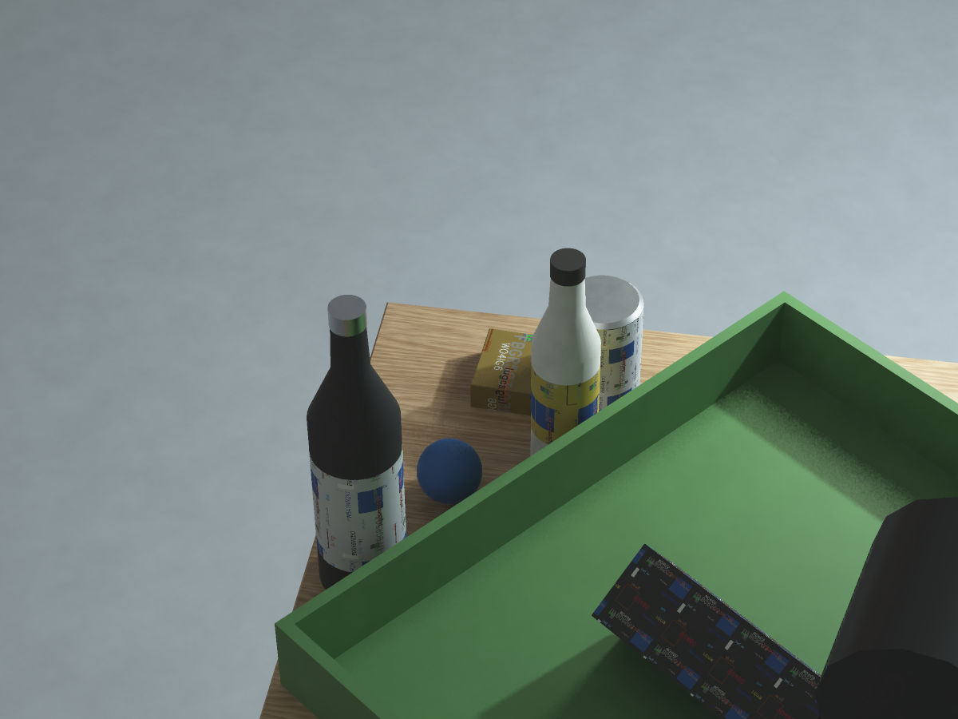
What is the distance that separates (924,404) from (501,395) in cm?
38.1

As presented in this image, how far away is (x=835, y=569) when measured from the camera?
1.98m

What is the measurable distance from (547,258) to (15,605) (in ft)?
3.02

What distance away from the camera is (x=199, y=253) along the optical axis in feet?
10.78

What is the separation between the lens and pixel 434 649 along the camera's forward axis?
6.302 ft

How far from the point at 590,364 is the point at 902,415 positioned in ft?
0.99

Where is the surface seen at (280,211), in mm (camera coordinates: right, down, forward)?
(-287, -214, 3354)

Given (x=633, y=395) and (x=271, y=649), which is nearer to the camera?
(x=633, y=395)

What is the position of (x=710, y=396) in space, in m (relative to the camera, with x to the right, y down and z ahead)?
(0.212, 0.034, 2.125)

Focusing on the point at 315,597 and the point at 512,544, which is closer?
the point at 315,597

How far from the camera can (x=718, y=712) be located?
1.80m

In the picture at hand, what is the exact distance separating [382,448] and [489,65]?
6.063 feet

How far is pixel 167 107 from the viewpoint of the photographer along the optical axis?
139.53 inches

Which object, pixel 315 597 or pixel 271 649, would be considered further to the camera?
pixel 271 649

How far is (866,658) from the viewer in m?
1.20

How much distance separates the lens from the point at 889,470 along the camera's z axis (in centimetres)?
207.0

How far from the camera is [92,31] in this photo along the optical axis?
369.7 centimetres
